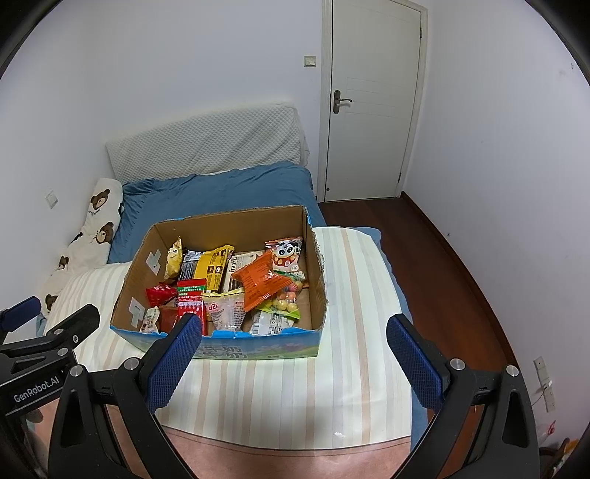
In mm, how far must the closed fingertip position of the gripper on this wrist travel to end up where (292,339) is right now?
151

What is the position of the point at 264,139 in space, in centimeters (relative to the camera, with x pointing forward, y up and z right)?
(145.0, 76.6, -19.1)

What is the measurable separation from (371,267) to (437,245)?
1.628 metres

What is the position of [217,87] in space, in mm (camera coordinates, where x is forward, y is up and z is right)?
(1179, 1087, -501)

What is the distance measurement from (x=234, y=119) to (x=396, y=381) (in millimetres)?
1597

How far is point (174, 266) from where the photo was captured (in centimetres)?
39.7

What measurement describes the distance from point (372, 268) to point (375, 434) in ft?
1.006

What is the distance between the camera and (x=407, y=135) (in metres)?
1.624

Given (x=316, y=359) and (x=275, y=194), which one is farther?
(x=275, y=194)

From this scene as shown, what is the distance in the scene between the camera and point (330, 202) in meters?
2.023

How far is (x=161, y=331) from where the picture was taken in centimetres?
33.9

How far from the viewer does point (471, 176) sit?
1.158 metres

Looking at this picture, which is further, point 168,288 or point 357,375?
point 168,288

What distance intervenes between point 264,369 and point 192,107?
1618 mm

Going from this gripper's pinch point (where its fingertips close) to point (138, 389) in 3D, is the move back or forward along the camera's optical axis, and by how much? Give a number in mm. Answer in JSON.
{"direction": "back", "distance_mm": 78}

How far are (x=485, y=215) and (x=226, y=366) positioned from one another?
1671 mm

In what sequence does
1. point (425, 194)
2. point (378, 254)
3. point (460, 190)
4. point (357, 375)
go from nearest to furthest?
point (357, 375)
point (378, 254)
point (460, 190)
point (425, 194)

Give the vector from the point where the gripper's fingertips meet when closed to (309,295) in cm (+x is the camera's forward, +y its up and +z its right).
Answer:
(27.7, -4.6, 3.0)

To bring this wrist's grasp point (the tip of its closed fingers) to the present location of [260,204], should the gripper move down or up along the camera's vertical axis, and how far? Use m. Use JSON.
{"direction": "up", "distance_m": 0.274}

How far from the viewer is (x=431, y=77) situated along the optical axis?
1.140 metres

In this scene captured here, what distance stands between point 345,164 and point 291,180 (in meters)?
0.718

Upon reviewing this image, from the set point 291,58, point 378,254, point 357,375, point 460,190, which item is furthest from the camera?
point 460,190

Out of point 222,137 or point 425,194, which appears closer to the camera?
point 222,137

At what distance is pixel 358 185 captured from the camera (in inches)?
77.50

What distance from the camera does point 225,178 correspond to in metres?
1.429

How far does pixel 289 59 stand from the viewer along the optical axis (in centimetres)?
111.7

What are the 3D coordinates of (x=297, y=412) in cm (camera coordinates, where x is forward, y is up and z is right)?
(26.7, -23.5, 0.7)
